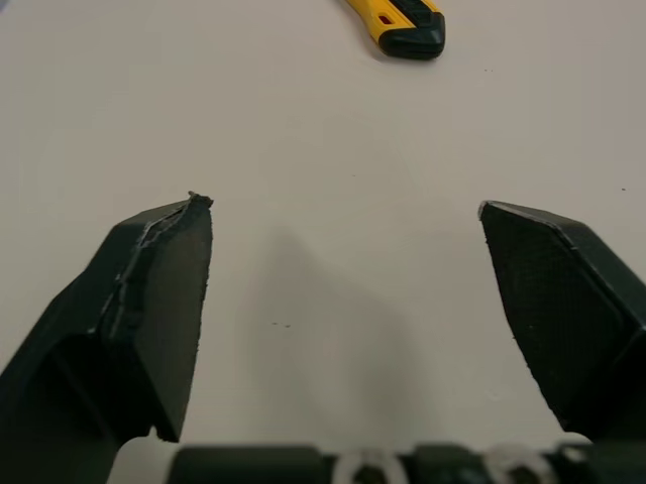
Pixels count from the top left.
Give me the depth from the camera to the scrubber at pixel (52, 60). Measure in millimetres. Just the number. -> no scrubber in this image
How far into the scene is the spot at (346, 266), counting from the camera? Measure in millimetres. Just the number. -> 141
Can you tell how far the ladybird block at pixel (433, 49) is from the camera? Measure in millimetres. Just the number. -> not found
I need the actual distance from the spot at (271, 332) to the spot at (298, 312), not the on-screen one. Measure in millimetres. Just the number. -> 11
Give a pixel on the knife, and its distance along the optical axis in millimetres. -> (404, 20), 228 mm
